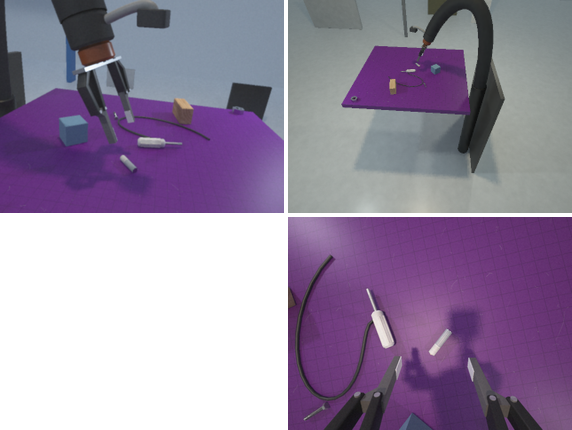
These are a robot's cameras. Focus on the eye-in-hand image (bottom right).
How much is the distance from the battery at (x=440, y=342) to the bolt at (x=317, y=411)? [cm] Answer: 21.9
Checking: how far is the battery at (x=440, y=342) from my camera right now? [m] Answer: 0.223
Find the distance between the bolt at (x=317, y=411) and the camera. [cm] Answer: 23.9
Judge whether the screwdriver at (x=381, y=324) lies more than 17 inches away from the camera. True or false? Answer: false
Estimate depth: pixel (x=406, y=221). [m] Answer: 0.245
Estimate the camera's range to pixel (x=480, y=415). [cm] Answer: 22.5
